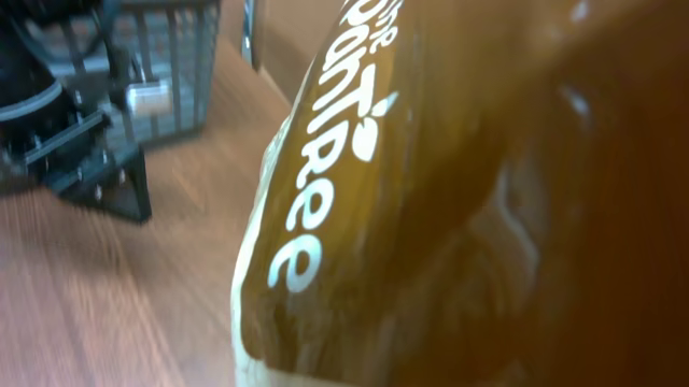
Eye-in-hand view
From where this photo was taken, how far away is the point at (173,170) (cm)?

In this image, the depth of the point at (173,170) is roughly 58.2 cm.

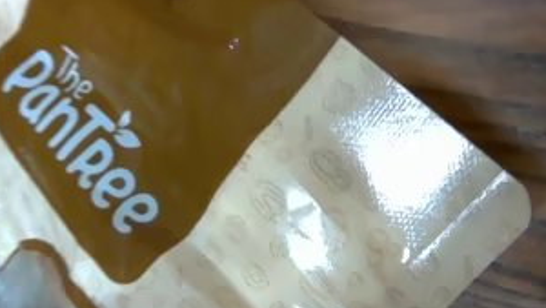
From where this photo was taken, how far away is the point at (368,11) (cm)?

In this image, the depth of the point at (368,11) is roughly 12.9 cm.

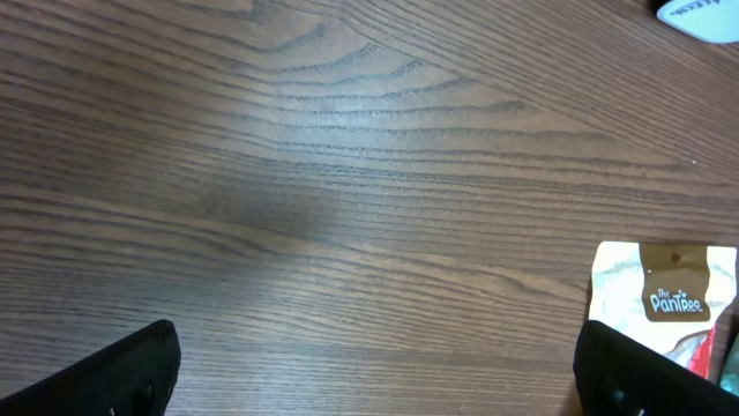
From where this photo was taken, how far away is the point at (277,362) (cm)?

In this image, the depth of the point at (277,362) is roughly 24.1 cm.

